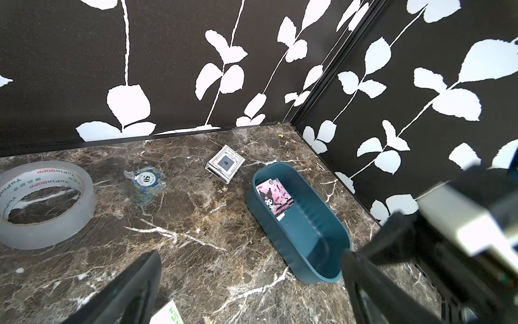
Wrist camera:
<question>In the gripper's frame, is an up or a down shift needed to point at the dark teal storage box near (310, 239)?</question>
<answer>down</answer>
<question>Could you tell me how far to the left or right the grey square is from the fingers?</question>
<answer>left: 2.8 inches</answer>
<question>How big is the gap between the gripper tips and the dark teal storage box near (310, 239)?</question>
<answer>15.6 inches</answer>
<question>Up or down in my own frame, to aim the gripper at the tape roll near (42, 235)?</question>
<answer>down</answer>
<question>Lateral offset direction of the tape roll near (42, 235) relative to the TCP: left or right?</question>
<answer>left</answer>
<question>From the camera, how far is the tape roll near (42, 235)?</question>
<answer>8.6 inches</answer>
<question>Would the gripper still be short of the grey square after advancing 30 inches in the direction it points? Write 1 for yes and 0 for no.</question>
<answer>0</answer>
